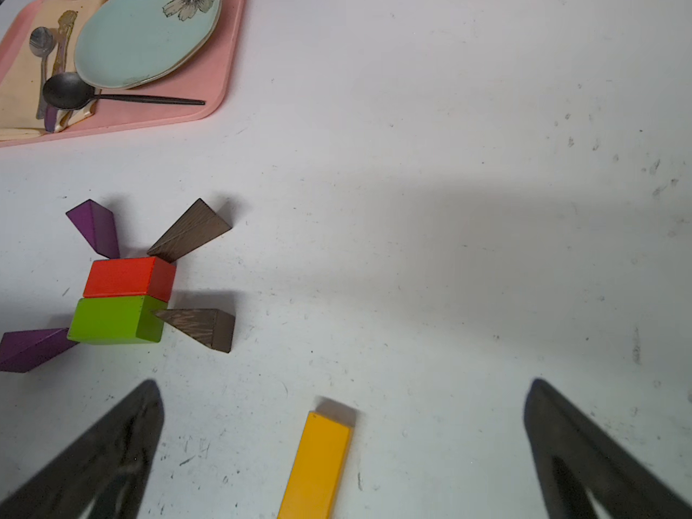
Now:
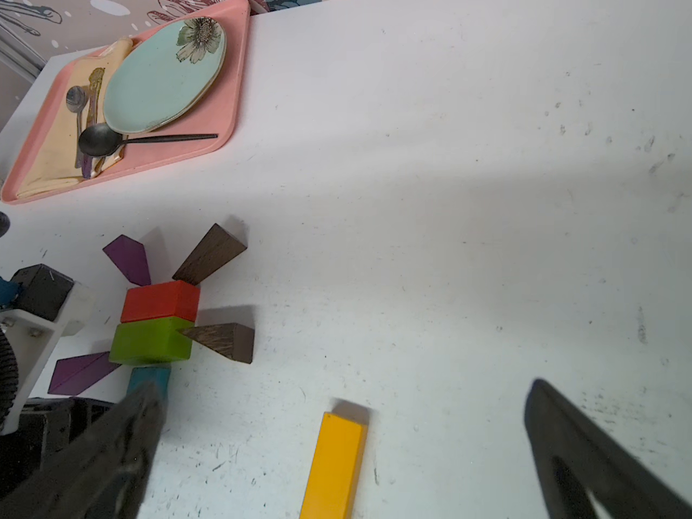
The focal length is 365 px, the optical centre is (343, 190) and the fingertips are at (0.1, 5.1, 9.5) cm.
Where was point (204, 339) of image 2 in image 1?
[180, 323]
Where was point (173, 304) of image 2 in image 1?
[145, 281]
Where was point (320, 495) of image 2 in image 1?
[301, 498]
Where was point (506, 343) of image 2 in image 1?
[502, 353]
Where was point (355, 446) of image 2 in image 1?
[341, 449]
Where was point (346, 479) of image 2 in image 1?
[330, 482]
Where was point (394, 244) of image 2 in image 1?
[392, 240]
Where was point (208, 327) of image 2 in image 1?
[186, 311]
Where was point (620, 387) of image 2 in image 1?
[612, 406]
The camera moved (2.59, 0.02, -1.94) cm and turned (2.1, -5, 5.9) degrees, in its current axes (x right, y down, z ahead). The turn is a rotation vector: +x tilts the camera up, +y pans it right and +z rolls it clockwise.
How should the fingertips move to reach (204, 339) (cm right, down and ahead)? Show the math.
Match in image 1: (180, 323)
Lens distortion: small
Without the rotation = (180, 323) rotated by (-2.1, 5, -5.9) degrees = (229, 348)
Shift in x = 229 − 204 = 25 px
Pixels from centre = 229 − 343 = -114 px
Depth = (focal length × move right − pixels from centre × move ahead) / shift = (365 × 2.59 − (-114) × (-1.94)) / 25 = (945.35 − 221.16) / 25 = 724.19 / 25 = 29.0 cm
Right of the camera ≈ -11.1 cm
Down from the camera ≈ 11.0 cm
Offset = (right, down, depth) − fingertips = (-11.1, 11.0, 29.0) − (0.1, 5.1, 9.5) = (-11.2, 5.9, 19.5) cm
Between the fingers? no
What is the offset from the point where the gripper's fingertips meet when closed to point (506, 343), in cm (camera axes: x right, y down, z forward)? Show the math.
Match in image 1: (502, 353)
Lens distortion: small
Without the rotation = (502, 353) rotated by (-2.1, 5, -5.9) degrees = (563, 357)
Shift in x = 563 − 506 = 57 px
Pixels from centre = 563 − 343 = 220 px
Depth = (focal length × move right − pixels from centre × move ahead) / shift = (365 × 2.59 − 220 × (-1.94)) / 57 = (945.35 − (-426.8)) / 57 = 1372.15 / 57 = 24.1 cm
Right of the camera ≈ 10.8 cm
Down from the camera ≈ 9.4 cm
Offset = (right, down, depth) − fingertips = (10.8, 9.4, 24.1) − (0.1, 5.1, 9.5) = (10.7, 4.3, 14.6) cm
Between the fingers? no
